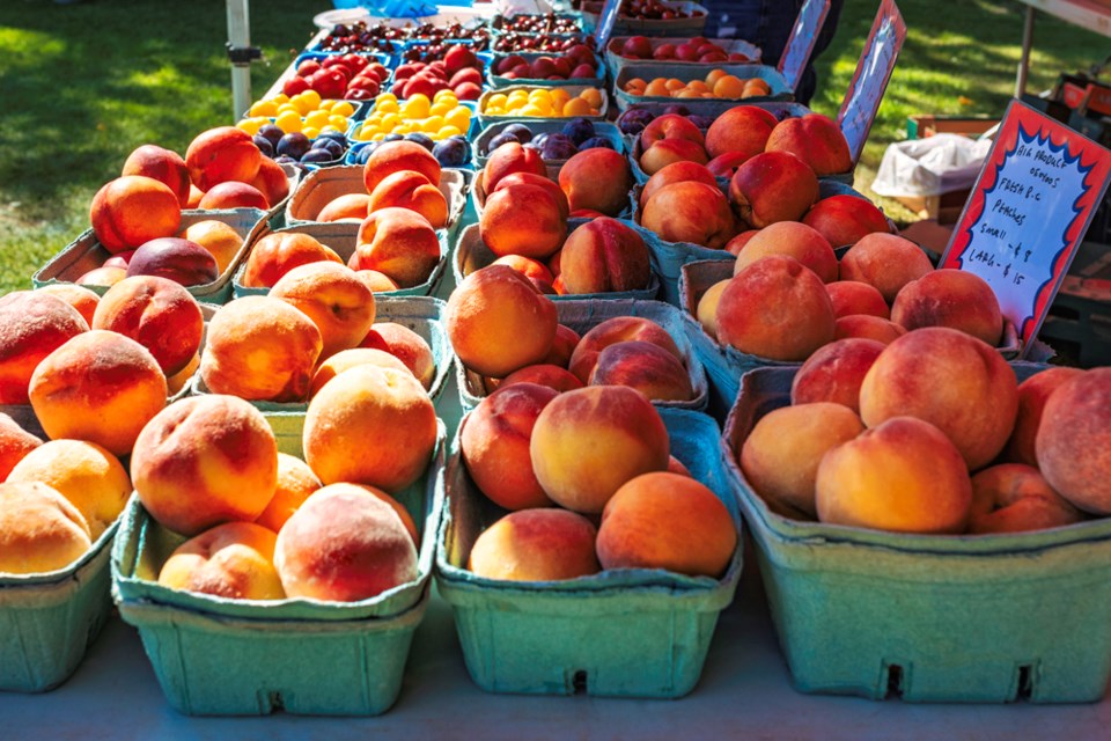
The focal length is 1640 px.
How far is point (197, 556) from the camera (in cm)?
82.4
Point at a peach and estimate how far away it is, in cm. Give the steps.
Pixel: (946, 389)
Opposite edges: (874, 364), (1015, 415)
Size in the image = sqrt((1015 - 874)**2 + (415 - 364)**2) = 150 px
Physical size ~ 7.7 cm
Depth = focal length * physical size / size in the image = 1640 * 7.7 / 150 = 84.2 cm
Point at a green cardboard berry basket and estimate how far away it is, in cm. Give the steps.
Pixel: (273, 631)
Opposite edges: (139, 633), (419, 622)
Size in the image = sqrt((419 - 139)**2 + (633 - 622)**2) = 280 px
Physical size ~ 13.8 cm
Depth = focal length * physical size / size in the image = 1640 * 13.8 / 280 = 80.8 cm
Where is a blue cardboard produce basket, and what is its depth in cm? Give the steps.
Pixel: (585, 608)
Opposite edges: (455, 622), (737, 578)
Size in the image = sqrt((737 - 455)**2 + (622 - 578)**2) = 285 px
Physical size ~ 14.3 cm
Depth = focal length * physical size / size in the image = 1640 * 14.3 / 285 = 82.3 cm
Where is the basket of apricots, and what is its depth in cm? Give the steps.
Pixel: (543, 103)
Opposite edges: (478, 105), (609, 101)
Size in the image = sqrt((609 - 478)**2 + (105 - 101)**2) = 131 px
Physical size ~ 14.4 cm
Depth = focal length * physical size / size in the image = 1640 * 14.4 / 131 = 180.3 cm
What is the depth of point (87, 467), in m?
0.894
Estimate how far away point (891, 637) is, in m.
0.817
